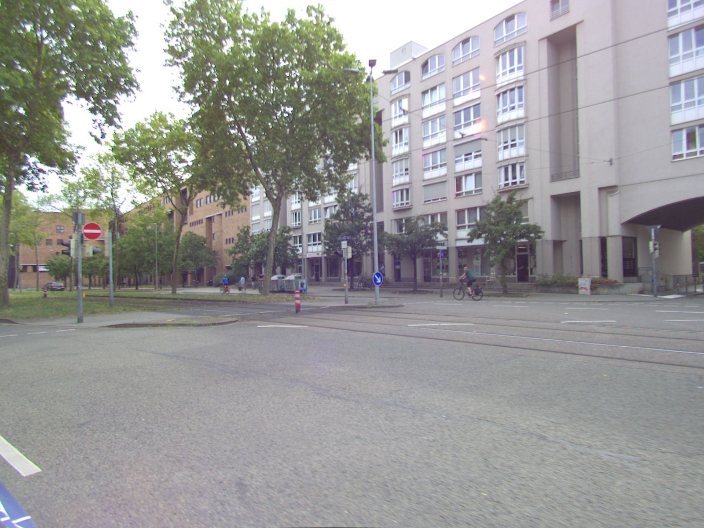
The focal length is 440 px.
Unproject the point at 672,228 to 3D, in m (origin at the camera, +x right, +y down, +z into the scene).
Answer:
(23.76, -2.58, 33.57)

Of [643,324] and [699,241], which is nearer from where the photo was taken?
[643,324]

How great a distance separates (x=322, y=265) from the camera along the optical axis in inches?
2297

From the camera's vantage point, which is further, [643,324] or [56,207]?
[56,207]

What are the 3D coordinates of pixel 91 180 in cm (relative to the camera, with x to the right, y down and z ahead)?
(-2428, -758, 3994)

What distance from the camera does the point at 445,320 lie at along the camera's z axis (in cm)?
1372

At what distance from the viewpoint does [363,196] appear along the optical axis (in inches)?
1783

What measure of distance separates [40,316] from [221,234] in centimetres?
5917

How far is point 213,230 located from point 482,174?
175 feet

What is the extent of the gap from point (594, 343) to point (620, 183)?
23.1 metres

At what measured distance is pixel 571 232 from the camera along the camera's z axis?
31491 millimetres

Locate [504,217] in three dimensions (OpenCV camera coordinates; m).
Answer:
(9.58, -2.83, 28.03)

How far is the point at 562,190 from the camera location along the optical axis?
3011 cm

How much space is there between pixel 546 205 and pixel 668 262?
10618 millimetres

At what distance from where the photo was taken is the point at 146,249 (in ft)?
201

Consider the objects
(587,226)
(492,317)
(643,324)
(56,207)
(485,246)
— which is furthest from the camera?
(56,207)

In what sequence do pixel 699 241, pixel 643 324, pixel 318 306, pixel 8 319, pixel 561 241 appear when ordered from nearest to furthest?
1. pixel 643 324
2. pixel 8 319
3. pixel 318 306
4. pixel 561 241
5. pixel 699 241

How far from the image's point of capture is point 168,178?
38.2 meters

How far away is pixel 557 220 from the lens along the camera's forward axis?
1235 inches

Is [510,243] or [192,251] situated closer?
[510,243]

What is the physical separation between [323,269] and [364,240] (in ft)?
45.0

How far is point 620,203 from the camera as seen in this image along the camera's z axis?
2782 centimetres

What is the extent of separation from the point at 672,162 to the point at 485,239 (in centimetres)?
1234
